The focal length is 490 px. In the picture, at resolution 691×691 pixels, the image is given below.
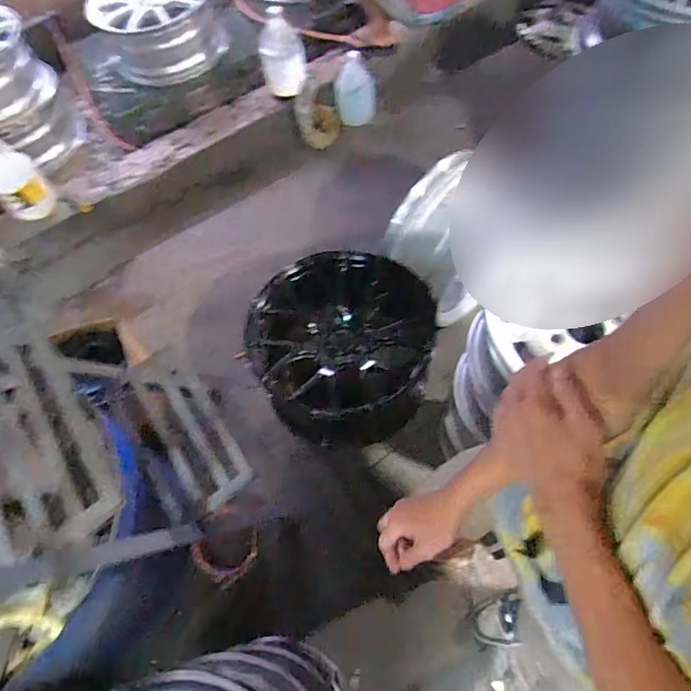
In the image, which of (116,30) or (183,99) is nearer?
(116,30)

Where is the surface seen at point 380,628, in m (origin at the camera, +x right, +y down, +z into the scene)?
(0.087, 0.697, 1.204)

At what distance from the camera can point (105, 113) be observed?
1856 millimetres

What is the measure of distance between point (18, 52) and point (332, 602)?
1873 millimetres

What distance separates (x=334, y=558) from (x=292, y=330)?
63.3 cm

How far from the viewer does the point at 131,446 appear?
1079 millimetres

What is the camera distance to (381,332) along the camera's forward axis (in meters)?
1.381

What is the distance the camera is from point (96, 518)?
753 mm

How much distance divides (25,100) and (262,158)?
0.804 metres

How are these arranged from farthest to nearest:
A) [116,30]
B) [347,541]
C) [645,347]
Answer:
[116,30] > [347,541] > [645,347]

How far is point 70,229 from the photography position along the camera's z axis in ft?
5.582

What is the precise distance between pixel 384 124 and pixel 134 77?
931 mm

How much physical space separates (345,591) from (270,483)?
0.349 m

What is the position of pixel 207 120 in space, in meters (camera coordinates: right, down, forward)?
(-0.501, -0.815, 1.772)

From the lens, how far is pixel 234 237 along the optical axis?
1897 millimetres

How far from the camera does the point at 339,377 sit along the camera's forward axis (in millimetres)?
1342

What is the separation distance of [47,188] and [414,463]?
1451 millimetres

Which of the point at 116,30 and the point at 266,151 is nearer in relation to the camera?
the point at 116,30

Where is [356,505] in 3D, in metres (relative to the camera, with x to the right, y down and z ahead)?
(0.031, 0.445, 1.359)

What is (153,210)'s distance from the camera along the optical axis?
1877mm

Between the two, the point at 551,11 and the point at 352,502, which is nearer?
the point at 352,502

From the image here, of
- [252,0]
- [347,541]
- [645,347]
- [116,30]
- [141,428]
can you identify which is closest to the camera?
[645,347]

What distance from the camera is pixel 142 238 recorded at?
1.886 meters
